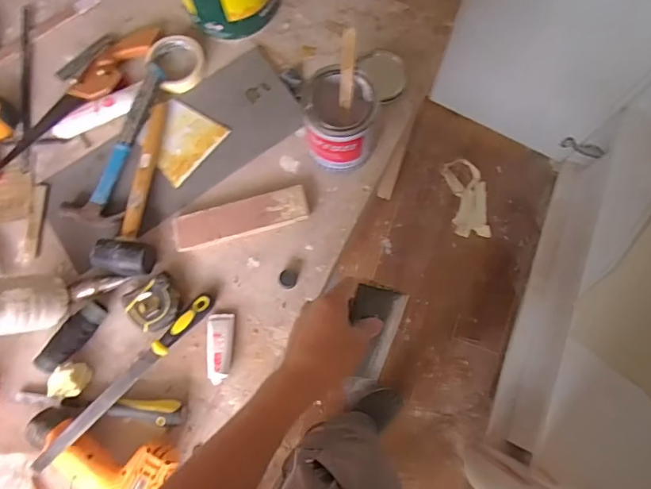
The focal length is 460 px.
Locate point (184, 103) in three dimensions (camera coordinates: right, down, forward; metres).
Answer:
(-0.229, -0.228, 0.753)

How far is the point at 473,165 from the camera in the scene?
1.548 meters

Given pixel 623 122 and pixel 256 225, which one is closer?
pixel 256 225

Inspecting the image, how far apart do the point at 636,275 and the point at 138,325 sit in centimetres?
108.4

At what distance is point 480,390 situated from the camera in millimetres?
1392

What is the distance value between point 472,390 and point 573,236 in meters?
0.549

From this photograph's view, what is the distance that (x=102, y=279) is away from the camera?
2.210 ft

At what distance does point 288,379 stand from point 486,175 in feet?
4.384

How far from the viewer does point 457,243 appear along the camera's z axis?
4.898 ft

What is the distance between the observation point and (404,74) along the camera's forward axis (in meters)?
0.749

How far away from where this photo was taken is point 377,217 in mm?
1487

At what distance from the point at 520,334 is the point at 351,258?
0.557 metres

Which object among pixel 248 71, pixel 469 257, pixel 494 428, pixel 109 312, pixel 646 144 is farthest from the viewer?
pixel 469 257

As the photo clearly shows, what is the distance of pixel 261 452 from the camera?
407 mm

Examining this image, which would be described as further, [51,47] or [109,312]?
[51,47]

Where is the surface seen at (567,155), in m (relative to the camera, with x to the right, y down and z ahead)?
(0.728, -0.268, 1.395)

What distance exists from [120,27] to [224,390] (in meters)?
0.633

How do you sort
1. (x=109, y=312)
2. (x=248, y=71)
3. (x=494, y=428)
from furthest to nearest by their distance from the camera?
(x=494, y=428) → (x=248, y=71) → (x=109, y=312)

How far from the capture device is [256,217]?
70.0 centimetres

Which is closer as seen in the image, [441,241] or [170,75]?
[170,75]

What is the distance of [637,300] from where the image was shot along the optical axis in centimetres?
107.7

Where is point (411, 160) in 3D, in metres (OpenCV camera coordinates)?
(0.306, -0.296, 1.642)

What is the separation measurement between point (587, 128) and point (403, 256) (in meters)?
0.638
